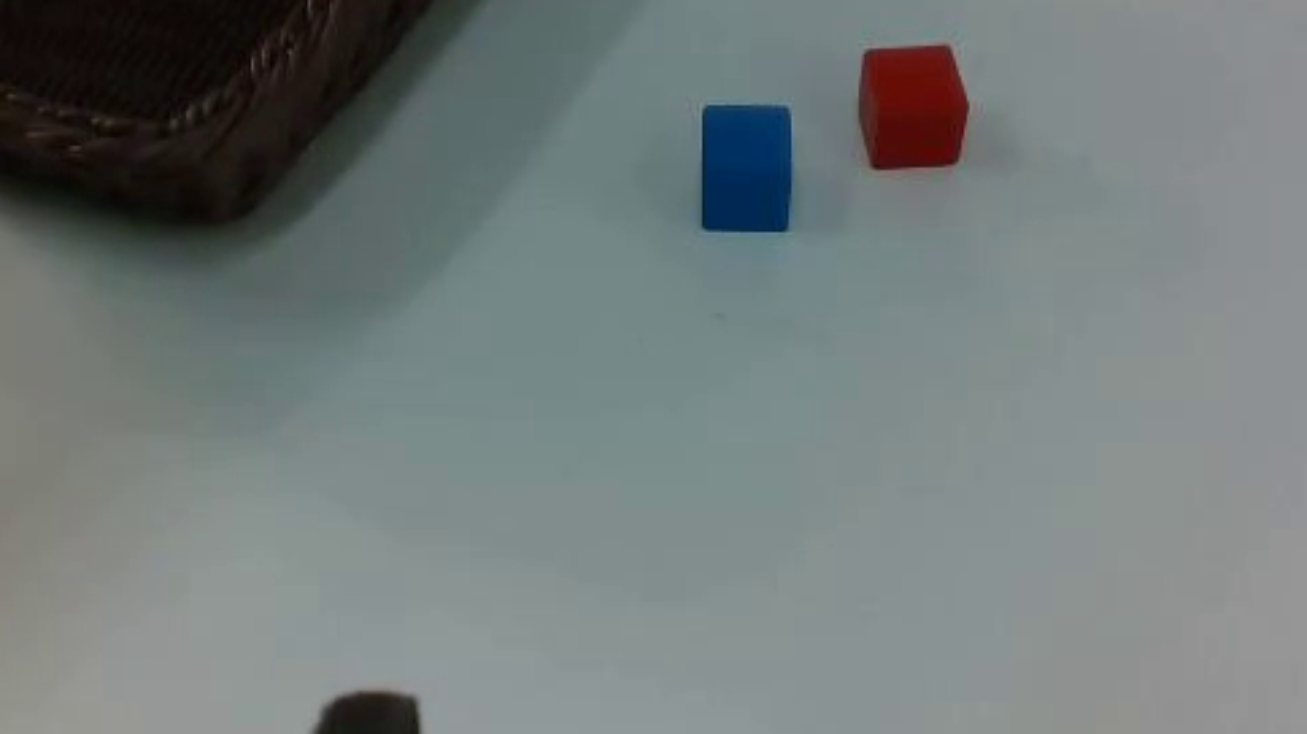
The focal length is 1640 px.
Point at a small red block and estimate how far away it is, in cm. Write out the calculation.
Position in the image: (914, 109)
Edges: (910, 50), (917, 166)
Size in the image = sqrt((917 - 910)^2 + (166 - 50)^2) = 116 px
Physical size ≈ 3.8 cm
Depth = focal length * physical size / size in the image = 1640 * 3.8 / 116 = 53.7 cm
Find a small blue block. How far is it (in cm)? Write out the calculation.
Position in the image: (746, 138)
Edges: (746, 106), (746, 230)
Size in the image = 230 - 106 = 124 px
Physical size ≈ 4.0 cm
Depth = focal length * physical size / size in the image = 1640 * 4.0 / 124 = 52.9 cm
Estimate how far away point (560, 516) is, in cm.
46.8
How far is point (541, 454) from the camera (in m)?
0.482
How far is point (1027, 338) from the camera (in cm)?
50.0
